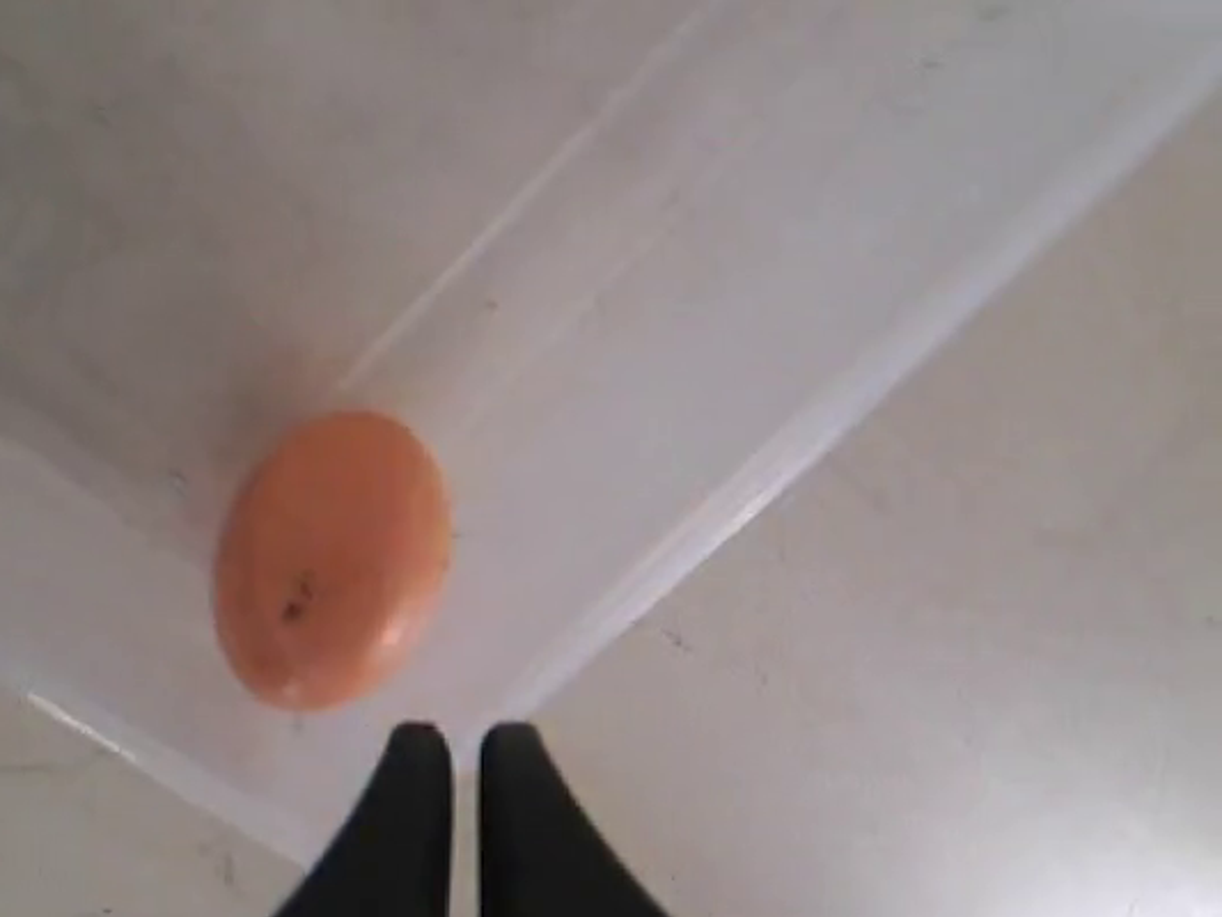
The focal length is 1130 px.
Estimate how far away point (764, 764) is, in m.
0.299
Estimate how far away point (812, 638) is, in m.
0.284
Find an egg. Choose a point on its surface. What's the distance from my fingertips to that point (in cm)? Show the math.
Where the fingertips would meet: at (479, 803), depth ≈ 12.0 cm
Egg: at (331, 560), depth ≈ 19.7 cm
Ahead = object depth - fingertip depth = 19.7 - 12.0 = 7.7 cm
Right of the fingertips ≈ -2.6 cm
Down from the fingertips ≈ -2.2 cm
Straight-line distance = sqrt(ahead^2 + right^2 + down^2) = sqrt(7.7^2 + (-2.6)^2 + (-2.2)^2) = 8.4 cm
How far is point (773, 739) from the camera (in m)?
0.296
